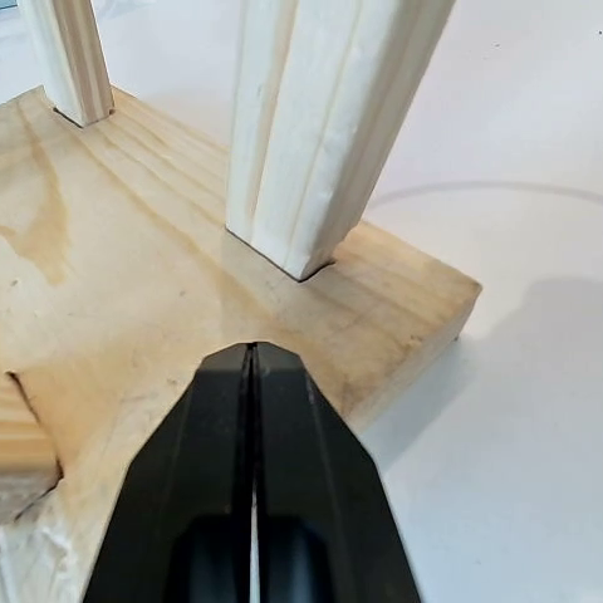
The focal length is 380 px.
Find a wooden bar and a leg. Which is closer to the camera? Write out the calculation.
Wooden bar: at (331, 72), depth: about 8.7 cm
Leg: at (62, 28), depth: about 16.8 cm
Depths: 8.7 < 16.8
Answer: wooden bar
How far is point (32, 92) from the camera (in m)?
0.21
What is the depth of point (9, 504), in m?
0.09
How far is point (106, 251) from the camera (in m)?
0.14
